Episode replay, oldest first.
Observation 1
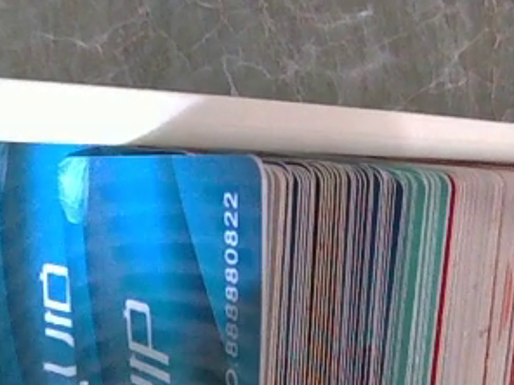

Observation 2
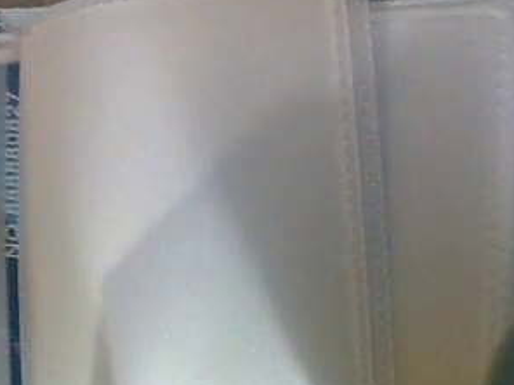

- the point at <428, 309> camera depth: 8.7 cm
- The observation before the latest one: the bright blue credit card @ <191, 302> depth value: 9.3 cm
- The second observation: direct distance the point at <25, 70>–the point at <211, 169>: 3.6 cm
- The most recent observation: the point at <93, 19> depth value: 9.6 cm
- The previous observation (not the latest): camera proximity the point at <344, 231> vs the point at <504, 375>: The point at <344, 231>
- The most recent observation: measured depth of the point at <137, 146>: 9.5 cm
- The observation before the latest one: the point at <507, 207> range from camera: 13.9 cm
